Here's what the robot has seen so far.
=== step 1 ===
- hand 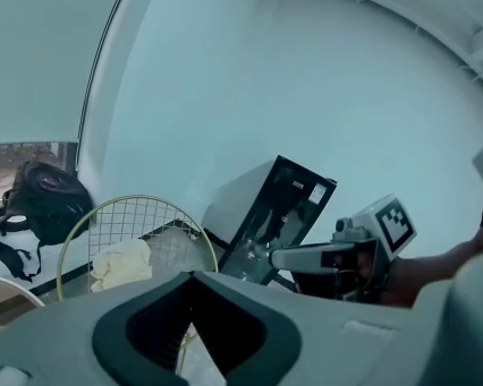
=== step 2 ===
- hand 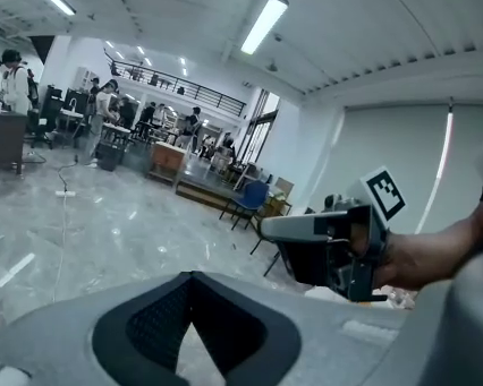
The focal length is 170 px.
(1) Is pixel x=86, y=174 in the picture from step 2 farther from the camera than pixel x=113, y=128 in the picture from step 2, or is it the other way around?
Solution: Pixel x=113, y=128 in the picture from step 2
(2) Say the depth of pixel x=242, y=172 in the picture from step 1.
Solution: 155.5 centimeters
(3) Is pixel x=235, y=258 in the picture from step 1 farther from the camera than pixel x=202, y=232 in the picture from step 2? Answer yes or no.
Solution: No
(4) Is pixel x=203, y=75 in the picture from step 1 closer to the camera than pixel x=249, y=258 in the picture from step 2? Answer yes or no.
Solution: Yes
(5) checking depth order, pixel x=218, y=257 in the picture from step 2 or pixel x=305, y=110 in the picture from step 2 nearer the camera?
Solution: Pixel x=218, y=257 in the picture from step 2
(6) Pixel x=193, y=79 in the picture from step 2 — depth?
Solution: 392.9 centimeters
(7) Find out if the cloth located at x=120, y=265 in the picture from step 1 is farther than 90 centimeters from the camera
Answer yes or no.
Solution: No
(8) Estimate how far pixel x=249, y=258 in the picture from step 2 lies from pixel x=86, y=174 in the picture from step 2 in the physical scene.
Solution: 265.1 centimeters
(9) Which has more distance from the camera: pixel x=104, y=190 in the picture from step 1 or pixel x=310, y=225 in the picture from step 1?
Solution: Pixel x=310, y=225 in the picture from step 1
